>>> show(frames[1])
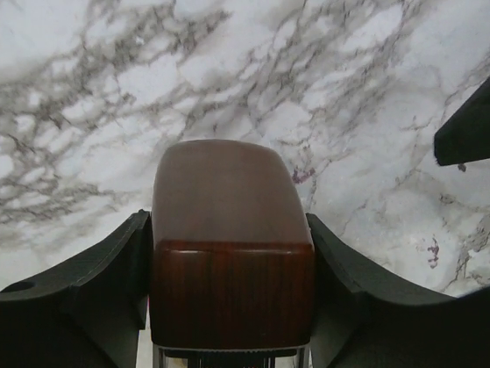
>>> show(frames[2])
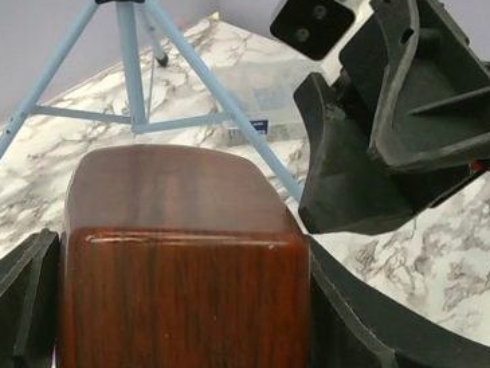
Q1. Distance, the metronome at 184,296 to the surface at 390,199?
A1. 186 millimeters.

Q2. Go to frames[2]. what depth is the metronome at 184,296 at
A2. 105 millimeters.

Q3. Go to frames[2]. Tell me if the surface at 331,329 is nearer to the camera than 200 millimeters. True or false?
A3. True.

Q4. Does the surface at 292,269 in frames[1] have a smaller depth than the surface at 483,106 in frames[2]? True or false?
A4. True.

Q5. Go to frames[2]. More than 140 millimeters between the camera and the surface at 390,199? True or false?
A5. True.

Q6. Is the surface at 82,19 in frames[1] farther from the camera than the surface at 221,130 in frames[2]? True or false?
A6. False.

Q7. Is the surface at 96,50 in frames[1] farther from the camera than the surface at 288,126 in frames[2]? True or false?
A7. False.

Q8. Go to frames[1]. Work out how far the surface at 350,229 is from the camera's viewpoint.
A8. 303 millimeters.

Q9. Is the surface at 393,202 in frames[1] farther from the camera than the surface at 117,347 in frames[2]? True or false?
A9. True.

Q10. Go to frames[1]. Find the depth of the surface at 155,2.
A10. 330 millimeters.

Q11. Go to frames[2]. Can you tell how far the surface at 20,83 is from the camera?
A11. 730 millimeters.

